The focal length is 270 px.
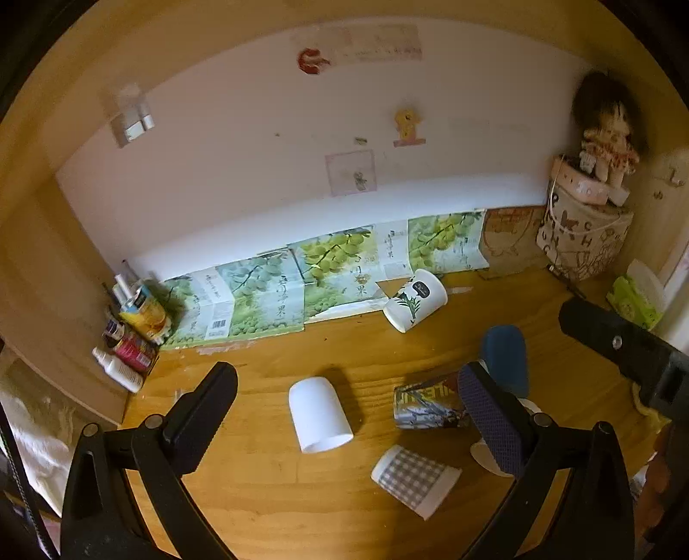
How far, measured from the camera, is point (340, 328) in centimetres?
43.7

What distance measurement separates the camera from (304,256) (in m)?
0.48

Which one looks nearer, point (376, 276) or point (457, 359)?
point (457, 359)

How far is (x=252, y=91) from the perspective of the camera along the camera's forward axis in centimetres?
26.3

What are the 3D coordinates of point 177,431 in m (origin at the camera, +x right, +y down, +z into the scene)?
(-0.053, 0.046, 0.062)

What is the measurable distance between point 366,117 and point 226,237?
0.30 meters

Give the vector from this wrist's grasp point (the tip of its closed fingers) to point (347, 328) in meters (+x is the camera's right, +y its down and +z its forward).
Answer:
(0.004, 0.032, 0.306)

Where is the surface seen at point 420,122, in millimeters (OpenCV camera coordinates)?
(109, -240, 317)

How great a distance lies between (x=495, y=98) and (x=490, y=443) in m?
0.45

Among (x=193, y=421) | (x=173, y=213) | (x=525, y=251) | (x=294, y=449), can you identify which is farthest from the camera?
(x=525, y=251)

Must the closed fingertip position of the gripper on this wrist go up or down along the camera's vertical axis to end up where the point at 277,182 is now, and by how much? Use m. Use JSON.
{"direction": "up", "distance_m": 0.194}

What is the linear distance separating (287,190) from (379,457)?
0.40m

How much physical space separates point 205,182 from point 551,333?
0.61 metres

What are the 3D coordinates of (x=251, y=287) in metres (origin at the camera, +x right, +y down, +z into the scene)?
(-0.190, -0.002, 0.514)

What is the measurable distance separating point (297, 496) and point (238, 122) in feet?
1.66

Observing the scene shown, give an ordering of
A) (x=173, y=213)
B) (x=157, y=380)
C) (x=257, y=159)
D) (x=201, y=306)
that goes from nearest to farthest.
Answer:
(x=257, y=159)
(x=173, y=213)
(x=157, y=380)
(x=201, y=306)

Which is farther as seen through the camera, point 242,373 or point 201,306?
point 201,306

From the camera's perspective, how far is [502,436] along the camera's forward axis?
0.07m

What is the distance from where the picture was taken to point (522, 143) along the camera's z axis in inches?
13.07

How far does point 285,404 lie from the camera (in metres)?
0.36

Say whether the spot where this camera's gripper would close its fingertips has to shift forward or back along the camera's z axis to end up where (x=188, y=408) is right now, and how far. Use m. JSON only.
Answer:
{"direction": "back", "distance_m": 0.058}

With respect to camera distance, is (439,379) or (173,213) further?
(173,213)

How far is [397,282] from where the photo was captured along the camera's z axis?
48.4 cm

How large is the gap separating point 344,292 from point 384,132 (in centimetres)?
28.7

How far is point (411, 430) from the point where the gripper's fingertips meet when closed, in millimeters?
245

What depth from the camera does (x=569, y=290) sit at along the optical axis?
0.38m

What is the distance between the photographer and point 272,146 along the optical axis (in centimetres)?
32.7
